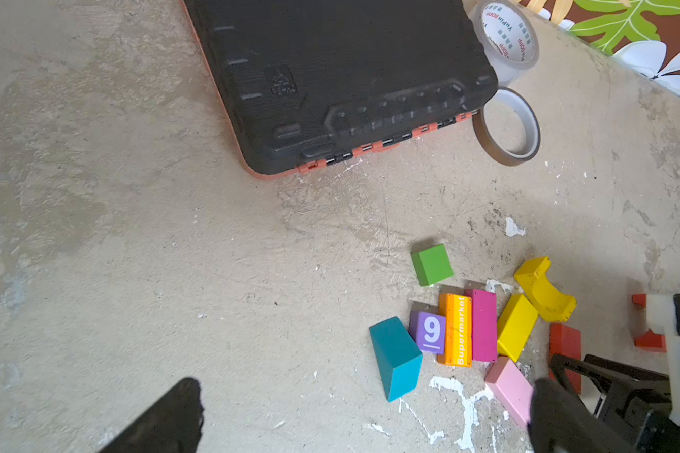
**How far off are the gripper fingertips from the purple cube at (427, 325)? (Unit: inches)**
The gap is 8.7 inches.

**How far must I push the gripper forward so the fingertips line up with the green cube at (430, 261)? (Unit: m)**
0.202 meters from the fingertips.

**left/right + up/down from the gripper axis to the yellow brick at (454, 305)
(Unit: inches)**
Move 3.3 inches right and 5.2 inches down.

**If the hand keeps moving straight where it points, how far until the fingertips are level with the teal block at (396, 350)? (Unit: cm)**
13.9 centimeters forward.

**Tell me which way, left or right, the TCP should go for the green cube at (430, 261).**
I'm going with right.

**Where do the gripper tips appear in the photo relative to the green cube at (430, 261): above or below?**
In the photo, the gripper tips are below the green cube at (430, 261).

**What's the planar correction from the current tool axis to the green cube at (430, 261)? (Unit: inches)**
The in-plane displacement from the gripper axis to the green cube at (430, 261) amounts to 2.5 inches right and 3.9 inches down.

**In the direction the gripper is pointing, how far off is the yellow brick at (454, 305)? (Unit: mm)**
Approximately 184 millimeters.

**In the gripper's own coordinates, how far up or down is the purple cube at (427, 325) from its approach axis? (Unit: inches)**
Move the gripper 5.3 inches down.

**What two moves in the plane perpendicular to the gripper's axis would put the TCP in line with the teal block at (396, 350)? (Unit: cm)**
The gripper should go 2.7 centimeters right and 13.6 centimeters down.

